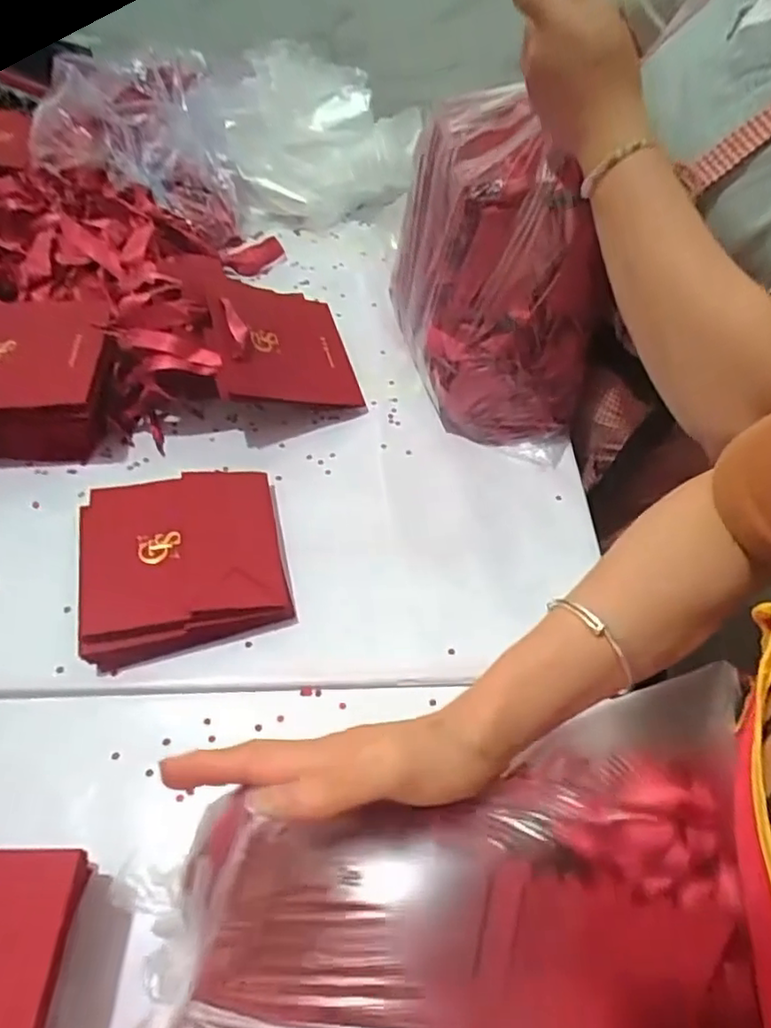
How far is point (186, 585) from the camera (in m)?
0.48
